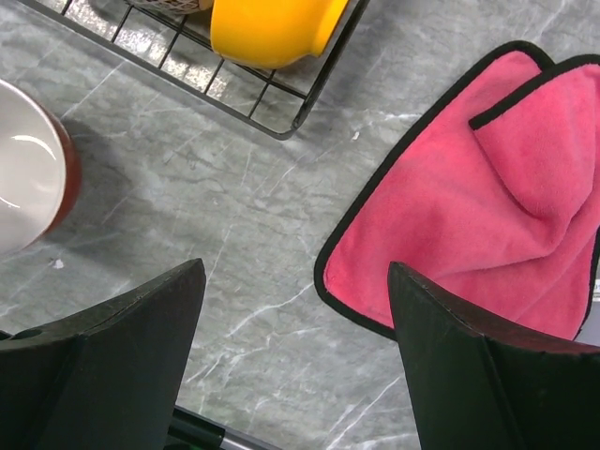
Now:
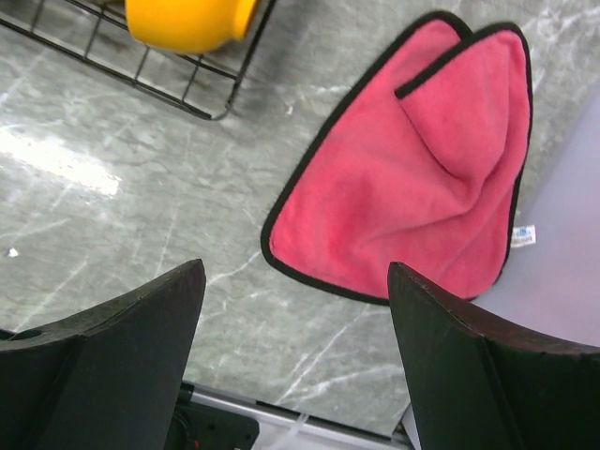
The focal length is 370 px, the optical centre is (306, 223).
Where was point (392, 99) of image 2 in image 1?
[465, 130]
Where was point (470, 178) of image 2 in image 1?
[553, 217]
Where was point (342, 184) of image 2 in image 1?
[409, 215]
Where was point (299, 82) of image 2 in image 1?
[368, 107]
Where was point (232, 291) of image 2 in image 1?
[277, 325]
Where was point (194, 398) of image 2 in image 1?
[224, 445]
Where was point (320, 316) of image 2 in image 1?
[371, 362]
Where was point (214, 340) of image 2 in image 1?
[253, 380]
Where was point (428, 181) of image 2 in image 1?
[504, 218]
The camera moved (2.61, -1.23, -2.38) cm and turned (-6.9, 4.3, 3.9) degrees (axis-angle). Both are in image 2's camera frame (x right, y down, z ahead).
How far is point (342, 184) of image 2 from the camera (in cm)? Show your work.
Same point in image 1: (409, 215)
Lens distortion: small
Without the rotation = (409, 215) rotated by (6.9, -4.3, -3.9) degrees = (378, 165)
Shift in x = 378 - 342 = 36 px
Pixels from centre = 378 - 306 = 72 px
Depth = (focal length · move right - pixels from centre · move ahead) / shift = (370 · 2.61 - 72 · (-2.38)) / 36 = (965.7 - (-171.36)) / 36 = 1137.06 / 36 = 31.6 cm
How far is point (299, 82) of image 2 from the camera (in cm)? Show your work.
Same point in image 1: (368, 107)
Lens distortion: small
Without the rotation = (368, 107) rotated by (6.9, -4.3, -3.9) degrees = (332, 54)
Shift in x = 332 - 299 = 33 px
Pixels from centre = 332 - 306 = 26 px
Depth = (focal length · move right - pixels from centre · move ahead) / shift = (370 · 2.61 - 26 · (-2.38)) / 33 = (965.7 - (-61.88)) / 33 = 1027.58 / 33 = 31.1 cm
